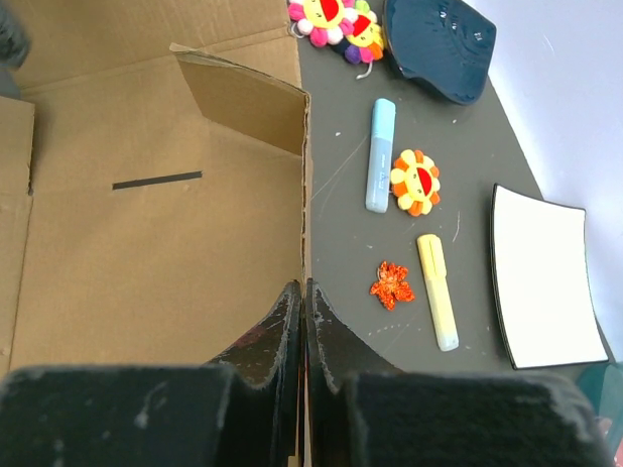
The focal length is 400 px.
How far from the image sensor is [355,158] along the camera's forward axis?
38.9cm

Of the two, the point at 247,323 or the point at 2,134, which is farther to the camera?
the point at 2,134

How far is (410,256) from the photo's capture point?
403mm

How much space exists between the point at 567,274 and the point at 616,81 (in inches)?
9.74

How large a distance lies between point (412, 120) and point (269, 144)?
28.9 cm

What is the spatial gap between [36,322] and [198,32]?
0.183 meters

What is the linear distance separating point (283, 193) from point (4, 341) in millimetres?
181

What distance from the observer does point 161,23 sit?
206mm

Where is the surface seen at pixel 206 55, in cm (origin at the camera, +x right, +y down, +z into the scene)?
(-4.2, -7.1, 15.8)

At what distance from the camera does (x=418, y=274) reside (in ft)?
1.325

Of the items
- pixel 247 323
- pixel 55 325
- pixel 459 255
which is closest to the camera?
pixel 247 323

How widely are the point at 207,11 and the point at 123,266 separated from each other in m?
0.140

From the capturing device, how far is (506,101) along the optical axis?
1.834 feet

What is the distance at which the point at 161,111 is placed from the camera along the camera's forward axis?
0.222m

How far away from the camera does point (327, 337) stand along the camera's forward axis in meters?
0.093

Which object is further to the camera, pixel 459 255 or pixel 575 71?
pixel 575 71

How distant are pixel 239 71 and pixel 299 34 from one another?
26.0cm

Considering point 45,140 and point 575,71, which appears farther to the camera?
point 575,71

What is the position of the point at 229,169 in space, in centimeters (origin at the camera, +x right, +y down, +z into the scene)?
(-4.3, -3.3, 20.7)

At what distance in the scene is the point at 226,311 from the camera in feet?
0.636

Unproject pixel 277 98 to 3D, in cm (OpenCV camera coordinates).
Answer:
(-1.4, -5.5, 16.1)

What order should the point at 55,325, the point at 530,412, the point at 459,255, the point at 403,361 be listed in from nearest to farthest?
the point at 530,412
the point at 55,325
the point at 403,361
the point at 459,255

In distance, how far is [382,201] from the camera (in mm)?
380
